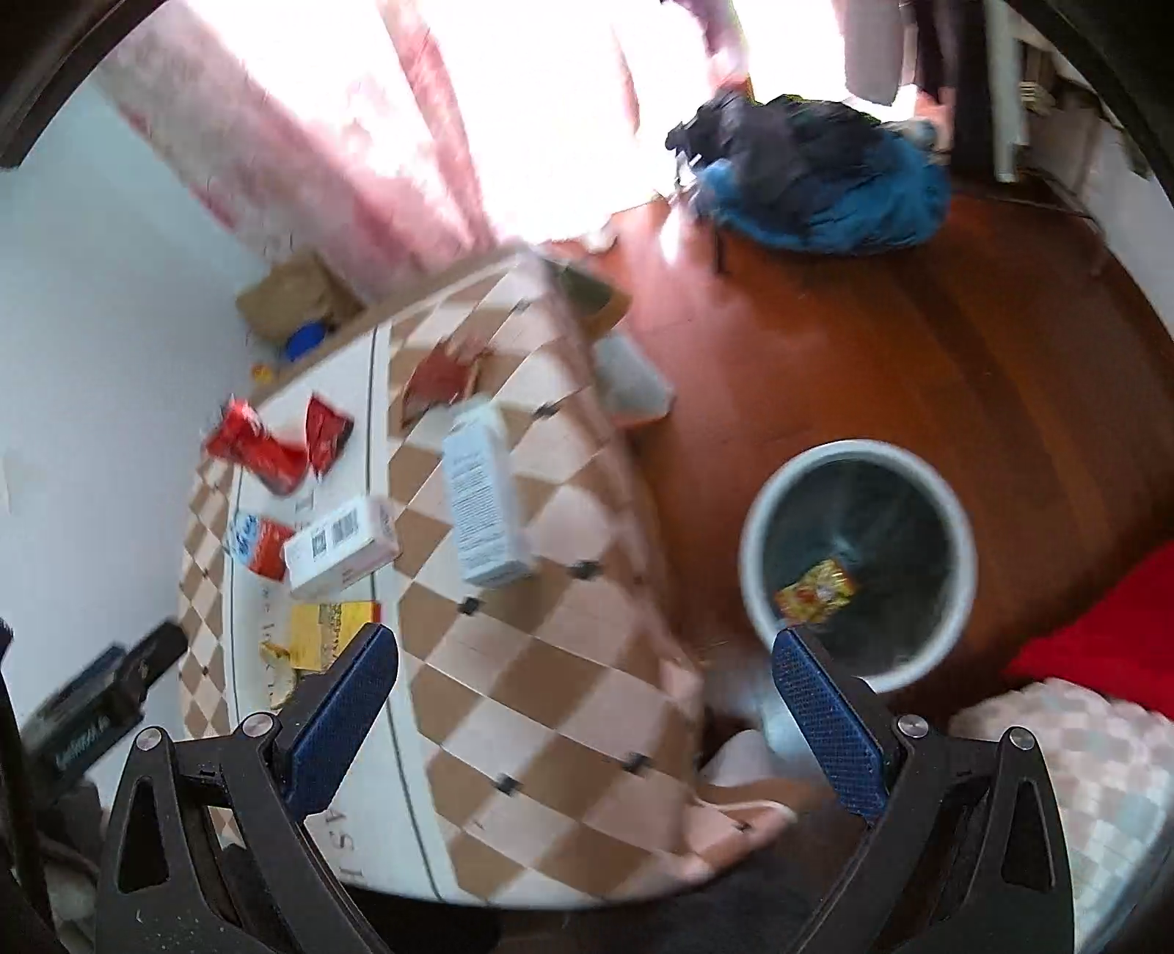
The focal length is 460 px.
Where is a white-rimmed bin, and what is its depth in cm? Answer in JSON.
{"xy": [858, 558], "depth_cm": 54.3}
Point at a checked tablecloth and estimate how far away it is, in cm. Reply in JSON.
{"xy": [558, 661], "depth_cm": 24.7}
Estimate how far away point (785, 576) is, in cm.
55.9
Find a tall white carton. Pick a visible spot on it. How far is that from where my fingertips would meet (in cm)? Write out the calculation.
Where the fingertips would meet: at (585, 623), depth ≈ 12.9 cm
Tall white carton: at (485, 500), depth ≈ 25.9 cm
Ahead = object depth − fingertip depth = 25.9 − 12.9 = 13.0 cm
Right of the fingertips ≈ -5.7 cm
Down from the fingertips ≈ -3.6 cm
Straight-line distance = √(ahead² + right² + down²) = √(13.0² + (-5.7)² + (-3.6)²) = 14.6 cm
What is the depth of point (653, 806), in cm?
21.3
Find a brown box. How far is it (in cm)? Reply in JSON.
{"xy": [294, 294], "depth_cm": 89.0}
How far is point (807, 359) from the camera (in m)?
0.721
